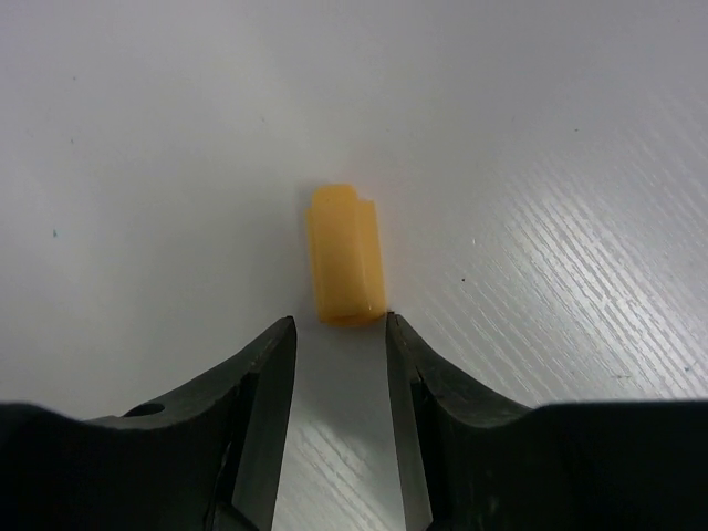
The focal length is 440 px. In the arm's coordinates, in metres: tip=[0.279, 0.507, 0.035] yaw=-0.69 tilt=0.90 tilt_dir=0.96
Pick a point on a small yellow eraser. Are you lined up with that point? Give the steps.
Small yellow eraser: at (343, 227)
Going straight down, the gripper lands at: (340, 325)
Error right in the image: about 0.003 m
Error up in the image: about 0.032 m
Image right, in the arm's axes = (cos(yaw), sin(yaw)) = (cos(-0.69), sin(-0.69)) = (0.771, -0.637)
Image up, in the arm's axes = (-sin(yaw), cos(yaw)) = (0.637, 0.771)
Move = error right * image right + error up * image up = 0.003 * (0.771, -0.637) + 0.032 * (0.637, 0.771) = (0.023, 0.023) m
Goal = tip + move = (0.279, 0.507) + (0.023, 0.023) = (0.302, 0.530) m
Distance to move = sqrt(0.023^2 + 0.023^2) = 0.033 m
Lined up (within 0.02 m)? 0.033 >= 0.02, so no
